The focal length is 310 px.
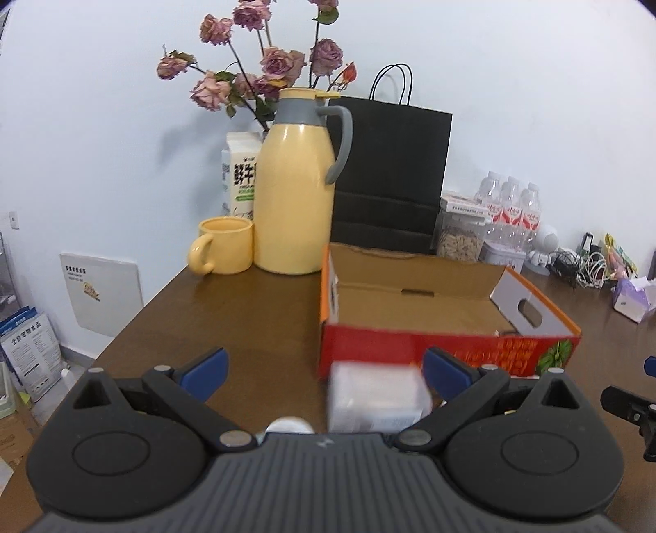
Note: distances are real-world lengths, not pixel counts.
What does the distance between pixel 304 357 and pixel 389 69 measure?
613 millimetres

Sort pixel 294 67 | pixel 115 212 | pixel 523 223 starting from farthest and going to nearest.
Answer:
pixel 115 212
pixel 523 223
pixel 294 67

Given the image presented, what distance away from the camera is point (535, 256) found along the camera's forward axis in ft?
2.289

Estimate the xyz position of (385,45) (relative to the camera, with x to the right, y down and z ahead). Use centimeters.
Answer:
(13.8, -53.5, 56.3)

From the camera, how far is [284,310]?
42.0 centimetres

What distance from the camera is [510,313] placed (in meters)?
0.442

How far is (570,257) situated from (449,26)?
689mm

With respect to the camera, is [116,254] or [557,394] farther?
[116,254]

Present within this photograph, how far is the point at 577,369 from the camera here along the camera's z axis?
1.069 ft

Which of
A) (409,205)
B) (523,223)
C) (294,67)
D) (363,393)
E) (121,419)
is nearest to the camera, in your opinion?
(121,419)

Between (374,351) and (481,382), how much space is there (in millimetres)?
196

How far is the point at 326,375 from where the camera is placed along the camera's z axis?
29.4cm

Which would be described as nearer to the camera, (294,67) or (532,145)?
(294,67)

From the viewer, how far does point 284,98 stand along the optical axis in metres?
0.436

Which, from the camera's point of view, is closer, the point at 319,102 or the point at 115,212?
the point at 319,102

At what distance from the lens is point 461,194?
698 mm

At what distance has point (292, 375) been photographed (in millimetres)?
308

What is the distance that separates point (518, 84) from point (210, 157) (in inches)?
32.45

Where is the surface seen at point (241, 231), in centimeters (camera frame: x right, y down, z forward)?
(-13.9, -7.0, 48.6)

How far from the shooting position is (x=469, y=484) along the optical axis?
0.139 ft

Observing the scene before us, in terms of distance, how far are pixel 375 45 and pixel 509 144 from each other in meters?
0.410

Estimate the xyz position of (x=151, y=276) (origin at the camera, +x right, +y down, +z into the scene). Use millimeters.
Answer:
(-549, 6, 850)

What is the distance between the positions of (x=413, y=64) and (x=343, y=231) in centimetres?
44.2
